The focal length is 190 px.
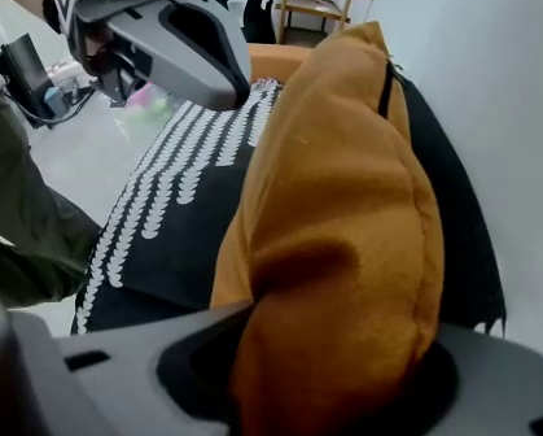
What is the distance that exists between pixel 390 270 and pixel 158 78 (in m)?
0.162

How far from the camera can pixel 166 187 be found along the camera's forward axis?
17.31 inches

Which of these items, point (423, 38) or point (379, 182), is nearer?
point (379, 182)

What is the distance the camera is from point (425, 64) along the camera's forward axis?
0.219 metres

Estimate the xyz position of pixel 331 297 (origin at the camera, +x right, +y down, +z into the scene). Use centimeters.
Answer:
(2.3, 3.2, 7.3)

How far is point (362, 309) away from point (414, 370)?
37 millimetres

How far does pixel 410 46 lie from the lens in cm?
26.1

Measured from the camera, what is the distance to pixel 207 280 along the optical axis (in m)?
0.336

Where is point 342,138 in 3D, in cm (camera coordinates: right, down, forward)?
(3.4, -4.0, 8.8)

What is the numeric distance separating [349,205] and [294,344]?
6.5cm

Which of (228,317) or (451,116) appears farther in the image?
(451,116)

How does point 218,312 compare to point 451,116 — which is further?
point 451,116

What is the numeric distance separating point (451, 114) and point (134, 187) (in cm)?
65.7

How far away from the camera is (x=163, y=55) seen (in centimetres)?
8.9

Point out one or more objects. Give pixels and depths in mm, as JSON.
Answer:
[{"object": "orange pillow", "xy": [335, 267], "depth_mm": 76}]

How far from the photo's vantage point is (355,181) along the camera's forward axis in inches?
3.10

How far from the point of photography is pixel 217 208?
1.271 feet

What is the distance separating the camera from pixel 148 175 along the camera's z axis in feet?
1.543
